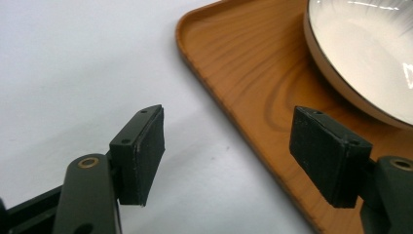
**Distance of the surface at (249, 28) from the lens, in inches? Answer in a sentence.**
Looking through the camera, the surface at (249, 28) is about 8.2in away.

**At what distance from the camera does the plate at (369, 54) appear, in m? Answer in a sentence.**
The depth of the plate at (369, 54) is 0.234m.

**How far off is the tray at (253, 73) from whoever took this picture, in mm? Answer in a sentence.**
The tray at (253, 73) is at a depth of 187mm.

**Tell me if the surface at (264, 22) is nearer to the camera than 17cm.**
no

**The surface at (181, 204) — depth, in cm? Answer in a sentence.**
The estimated depth of the surface at (181, 204) from the camera is 13.6cm.

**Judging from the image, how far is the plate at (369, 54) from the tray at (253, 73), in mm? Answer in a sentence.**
Measured point to point, the plate at (369, 54) and the tray at (253, 73) are 152mm apart.

